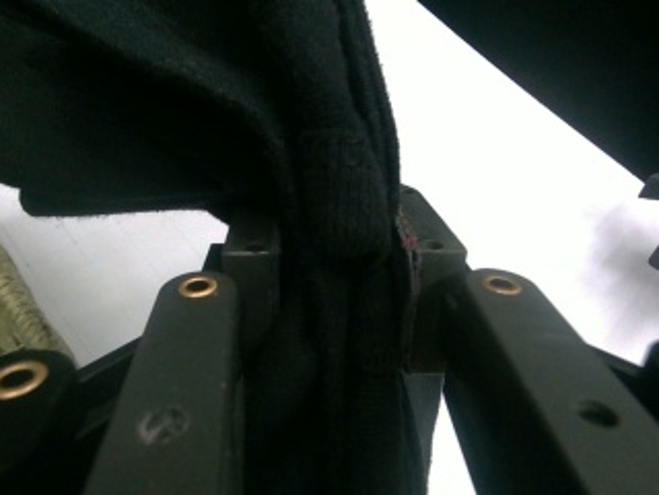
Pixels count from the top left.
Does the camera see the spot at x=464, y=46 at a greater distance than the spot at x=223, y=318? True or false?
true
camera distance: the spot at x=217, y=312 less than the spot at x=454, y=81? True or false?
true
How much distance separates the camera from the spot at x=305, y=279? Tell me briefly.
Depth: 86 millimeters.
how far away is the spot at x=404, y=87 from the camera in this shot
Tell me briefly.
That's 464 millimeters.
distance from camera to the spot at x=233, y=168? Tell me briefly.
I'd say 91 millimeters.
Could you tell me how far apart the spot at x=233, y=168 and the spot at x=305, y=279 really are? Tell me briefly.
It's about 28 millimeters.
